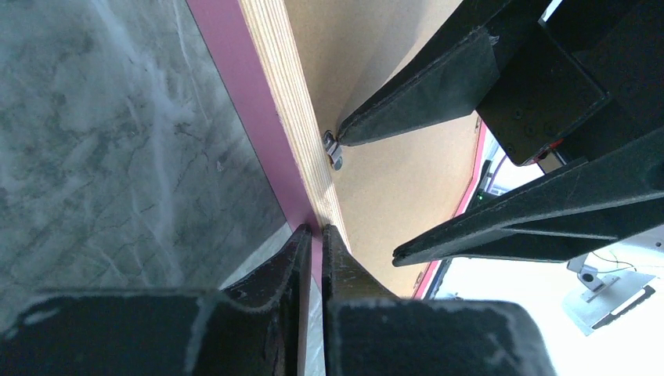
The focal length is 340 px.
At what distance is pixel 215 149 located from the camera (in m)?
0.11

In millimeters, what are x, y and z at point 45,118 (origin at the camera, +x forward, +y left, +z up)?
(70, 60, 15)

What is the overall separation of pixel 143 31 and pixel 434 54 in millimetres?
98

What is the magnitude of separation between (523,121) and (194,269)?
0.15 m

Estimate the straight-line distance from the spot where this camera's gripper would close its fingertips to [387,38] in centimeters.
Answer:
9.8

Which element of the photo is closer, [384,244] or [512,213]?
[512,213]

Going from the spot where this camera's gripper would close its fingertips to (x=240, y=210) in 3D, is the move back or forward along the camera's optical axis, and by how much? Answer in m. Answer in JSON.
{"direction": "back", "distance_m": 0.021}

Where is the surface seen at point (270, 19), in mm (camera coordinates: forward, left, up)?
(87, 16, 44)

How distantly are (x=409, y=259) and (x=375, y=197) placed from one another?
9.1 cm

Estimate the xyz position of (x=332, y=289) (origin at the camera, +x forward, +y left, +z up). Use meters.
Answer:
(0.079, 0.000, -0.023)

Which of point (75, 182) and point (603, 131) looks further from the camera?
point (603, 131)

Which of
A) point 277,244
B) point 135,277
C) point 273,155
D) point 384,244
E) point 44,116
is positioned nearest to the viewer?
point 44,116

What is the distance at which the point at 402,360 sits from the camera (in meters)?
0.03

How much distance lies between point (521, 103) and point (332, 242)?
10.7cm

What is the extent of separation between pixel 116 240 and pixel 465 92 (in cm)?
14.6

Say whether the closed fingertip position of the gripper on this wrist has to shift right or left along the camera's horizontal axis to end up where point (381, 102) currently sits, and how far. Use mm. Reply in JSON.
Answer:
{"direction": "right", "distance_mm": 26}

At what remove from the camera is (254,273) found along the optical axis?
9.0cm

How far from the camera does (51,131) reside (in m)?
0.07

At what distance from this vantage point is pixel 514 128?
155 mm

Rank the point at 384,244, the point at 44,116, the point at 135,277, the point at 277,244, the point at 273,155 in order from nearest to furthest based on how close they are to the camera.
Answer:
the point at 44,116
the point at 135,277
the point at 273,155
the point at 277,244
the point at 384,244

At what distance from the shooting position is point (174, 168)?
0.10m

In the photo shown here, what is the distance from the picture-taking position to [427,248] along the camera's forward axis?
4.50 inches

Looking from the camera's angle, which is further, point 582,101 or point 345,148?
point 345,148

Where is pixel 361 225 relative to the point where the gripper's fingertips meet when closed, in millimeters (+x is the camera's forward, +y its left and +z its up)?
(57, -24, -4)

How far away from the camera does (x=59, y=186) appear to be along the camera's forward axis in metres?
0.08

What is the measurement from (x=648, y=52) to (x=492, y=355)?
12.9 centimetres

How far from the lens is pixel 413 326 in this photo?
32 mm
